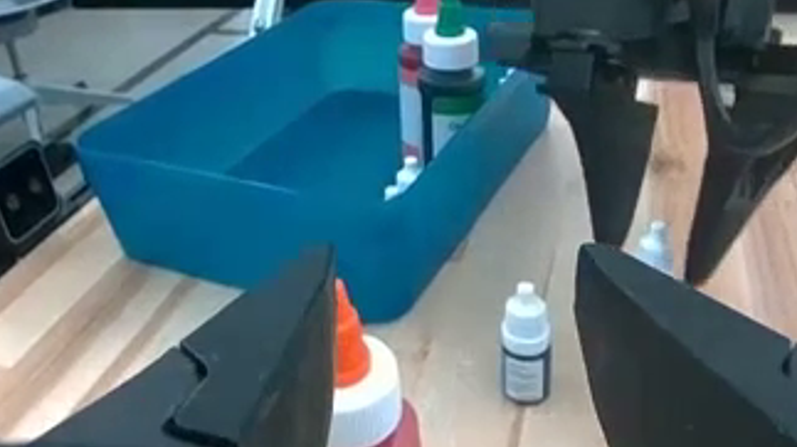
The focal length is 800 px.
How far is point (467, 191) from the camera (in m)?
0.400
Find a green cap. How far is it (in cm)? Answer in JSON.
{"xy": [452, 11], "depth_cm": 40.2}
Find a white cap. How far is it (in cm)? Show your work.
Pixel: (529, 327)
Endpoints: (525, 282), (525, 354)
Apparent span = 354 - 282 = 72 px
Physical span ~ 2.6 cm
Distance from the camera = focal length * physical span / apparent span = 800 * 2.6 / 72 = 28.9 cm
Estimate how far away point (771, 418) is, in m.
0.062
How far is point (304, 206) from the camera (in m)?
0.339
